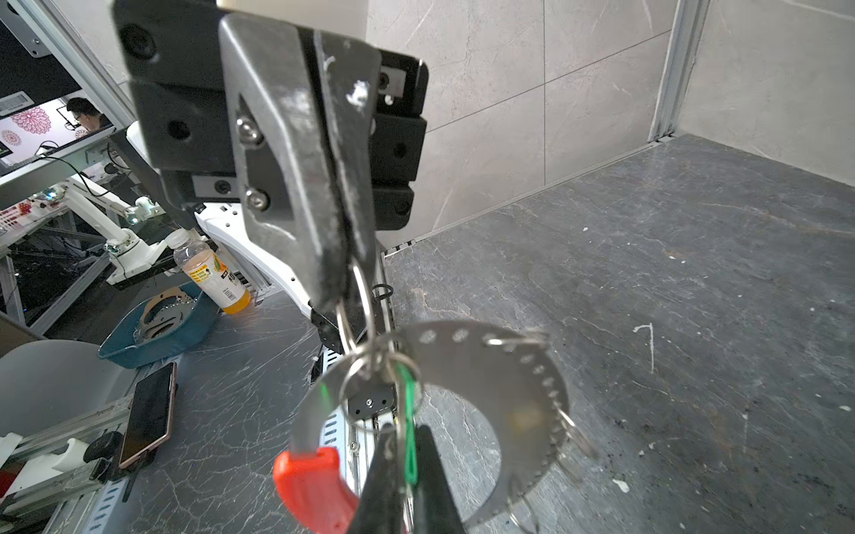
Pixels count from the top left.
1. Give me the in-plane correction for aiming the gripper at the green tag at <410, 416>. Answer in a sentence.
The move is 0.2 cm right and 1.5 cm up.
